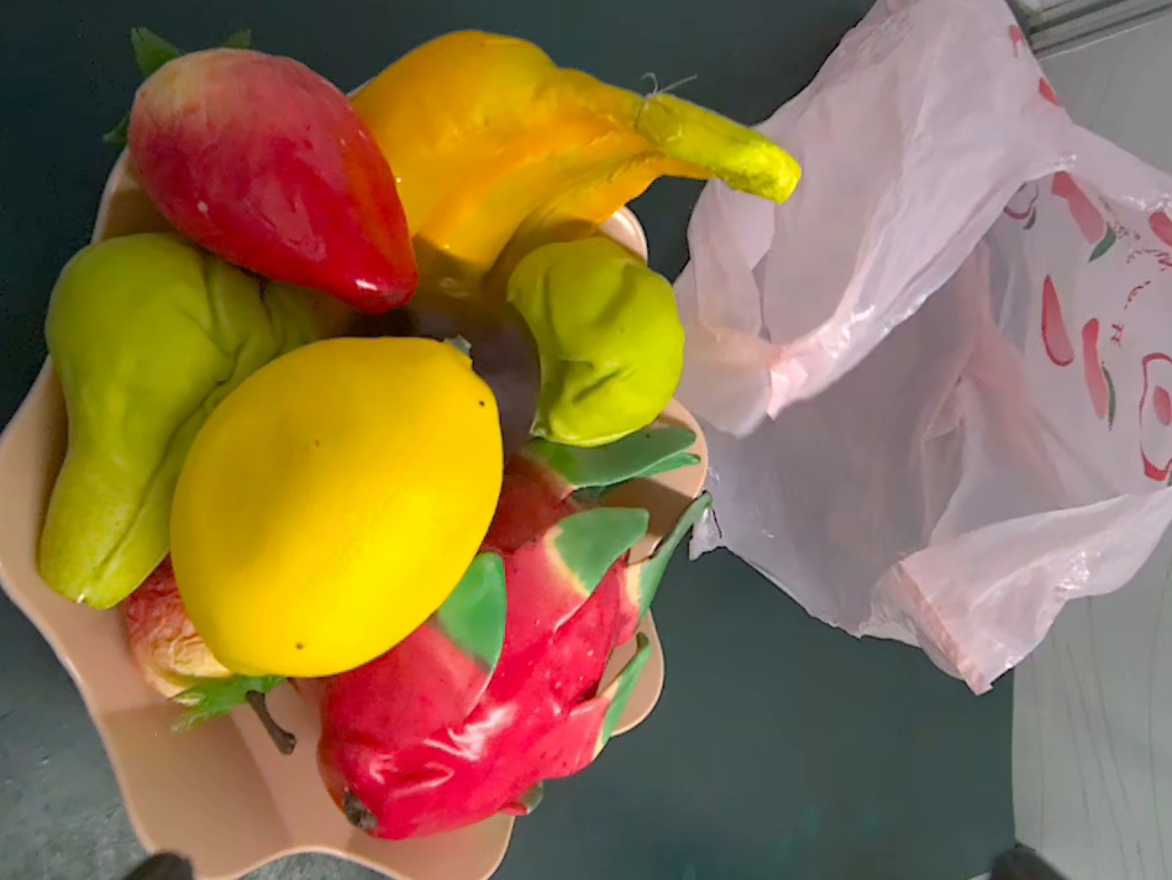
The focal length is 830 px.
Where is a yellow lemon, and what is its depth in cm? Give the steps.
Pixel: (341, 480)
Edges: (173, 507), (494, 507)
Size in pixels = 494 - 173 = 321 px
True size ≈ 7.1 cm
Depth = focal length × true size / size in pixels = 830 × 7.1 / 321 = 18.4 cm
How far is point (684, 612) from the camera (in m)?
0.443
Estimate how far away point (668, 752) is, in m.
0.432
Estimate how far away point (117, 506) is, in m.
0.197
